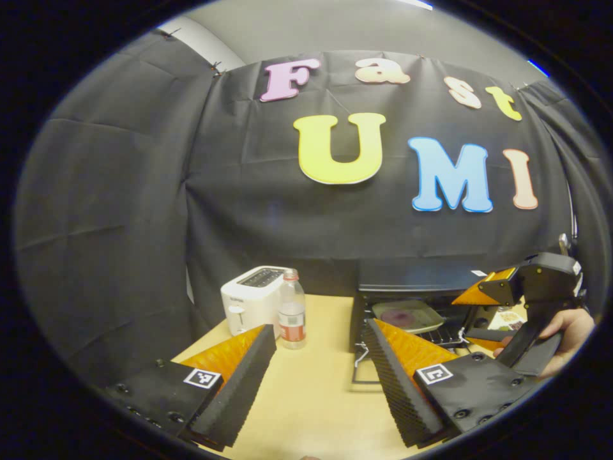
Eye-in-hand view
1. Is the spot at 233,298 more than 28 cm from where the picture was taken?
yes
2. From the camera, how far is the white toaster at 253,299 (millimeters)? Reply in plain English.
The depth of the white toaster at 253,299 is 425 mm.
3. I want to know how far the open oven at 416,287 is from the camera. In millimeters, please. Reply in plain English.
From where the picture was taken, the open oven at 416,287 is about 348 mm away.
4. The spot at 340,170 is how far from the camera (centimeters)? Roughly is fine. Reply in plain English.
Seen from the camera, the spot at 340,170 lies at a depth of 69 cm.
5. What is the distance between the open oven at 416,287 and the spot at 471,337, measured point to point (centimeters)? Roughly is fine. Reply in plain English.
The 3D distance between the open oven at 416,287 and the spot at 471,337 comes to 24 cm.
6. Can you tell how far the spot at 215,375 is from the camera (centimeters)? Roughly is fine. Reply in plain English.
Seen from the camera, the spot at 215,375 lies at a depth of 6 cm.
